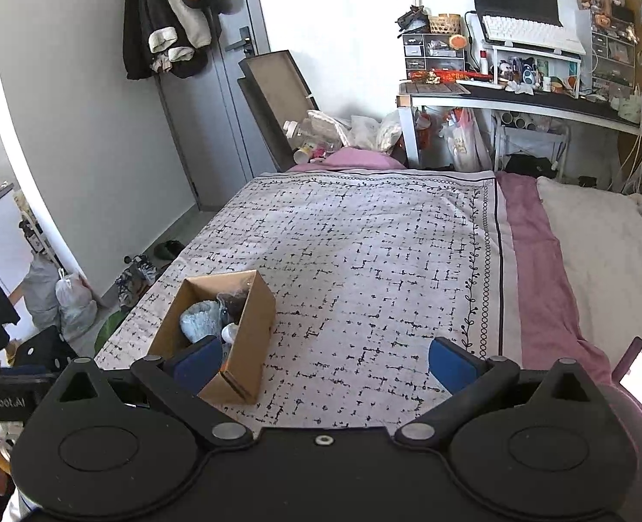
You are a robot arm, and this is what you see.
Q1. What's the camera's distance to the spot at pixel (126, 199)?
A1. 58 in

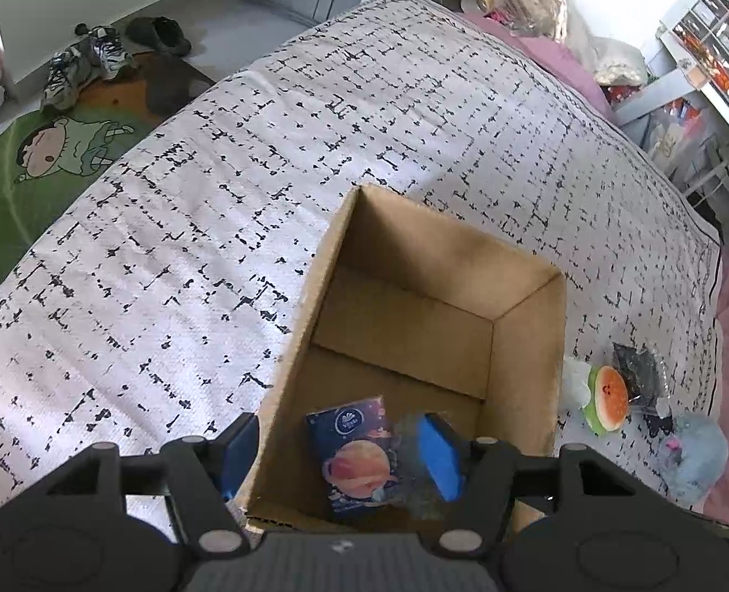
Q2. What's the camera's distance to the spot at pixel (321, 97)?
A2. 15 in

